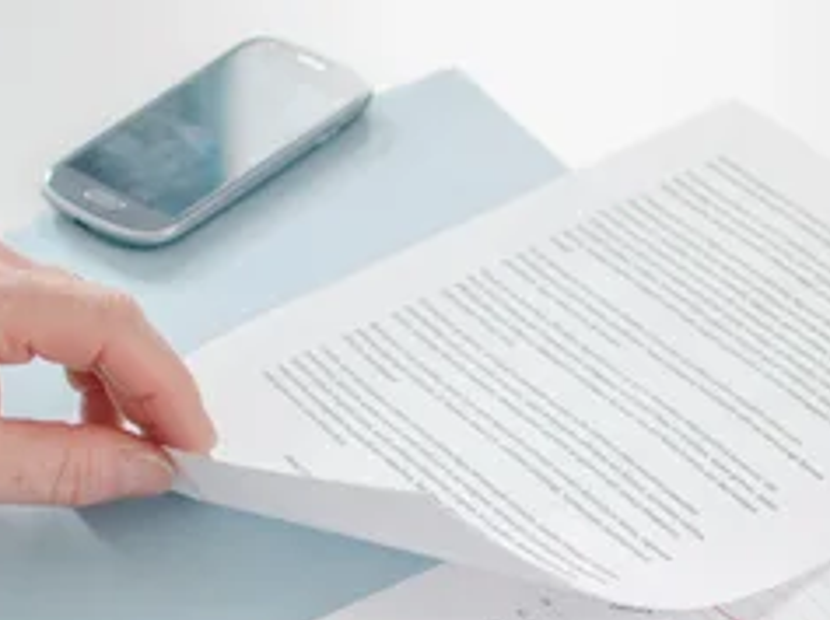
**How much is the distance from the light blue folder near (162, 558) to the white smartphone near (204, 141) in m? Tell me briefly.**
Straight line: 0.201 meters.

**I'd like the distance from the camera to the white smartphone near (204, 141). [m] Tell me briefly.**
Depth: 1.255 meters.

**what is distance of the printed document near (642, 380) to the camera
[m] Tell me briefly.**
The camera is 1.149 meters from the printed document near (642, 380).

